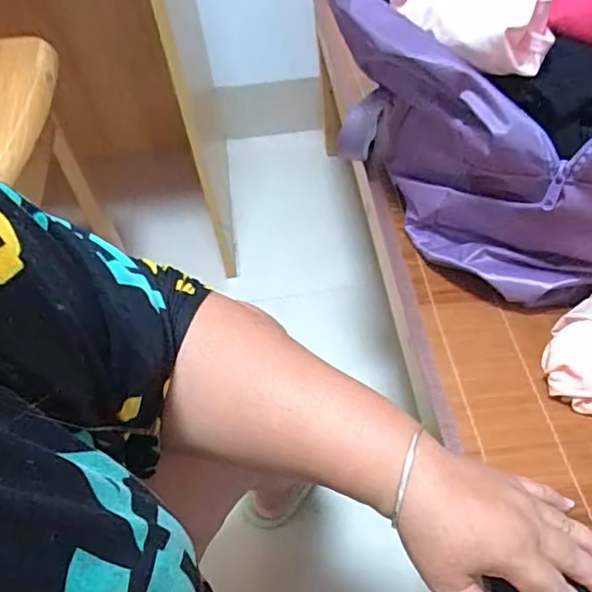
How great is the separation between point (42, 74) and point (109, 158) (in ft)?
2.958

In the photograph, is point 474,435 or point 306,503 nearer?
point 474,435

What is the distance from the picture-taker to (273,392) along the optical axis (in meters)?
0.328

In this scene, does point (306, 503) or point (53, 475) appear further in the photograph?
point (306, 503)

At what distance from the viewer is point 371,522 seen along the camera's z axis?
2.409 feet

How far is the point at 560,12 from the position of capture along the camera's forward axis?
443 mm

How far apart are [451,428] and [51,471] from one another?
0.295 m

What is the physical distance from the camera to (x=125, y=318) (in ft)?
0.983

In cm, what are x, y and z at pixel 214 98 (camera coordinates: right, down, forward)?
(-21.2, -51.7, 163.4)

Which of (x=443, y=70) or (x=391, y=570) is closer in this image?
(x=443, y=70)

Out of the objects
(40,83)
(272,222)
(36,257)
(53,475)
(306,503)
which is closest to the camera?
(53,475)

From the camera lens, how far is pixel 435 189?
541mm

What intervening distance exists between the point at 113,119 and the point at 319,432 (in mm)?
1530

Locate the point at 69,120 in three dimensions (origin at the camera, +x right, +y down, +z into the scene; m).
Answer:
(-0.612, -0.458, 1.666)

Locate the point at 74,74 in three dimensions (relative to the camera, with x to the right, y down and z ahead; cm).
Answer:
(-56.0, -54.7, 158.5)

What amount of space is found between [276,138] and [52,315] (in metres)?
1.525

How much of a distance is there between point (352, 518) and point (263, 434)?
0.491 m

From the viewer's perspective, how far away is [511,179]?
17.84 inches

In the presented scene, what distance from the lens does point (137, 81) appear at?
1583 mm

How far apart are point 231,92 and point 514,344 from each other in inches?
56.63

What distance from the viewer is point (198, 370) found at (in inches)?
13.05

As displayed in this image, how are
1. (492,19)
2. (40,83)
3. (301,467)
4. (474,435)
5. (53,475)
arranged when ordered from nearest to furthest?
(53,475) < (301,467) < (474,435) < (492,19) < (40,83)

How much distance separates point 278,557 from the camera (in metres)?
0.745
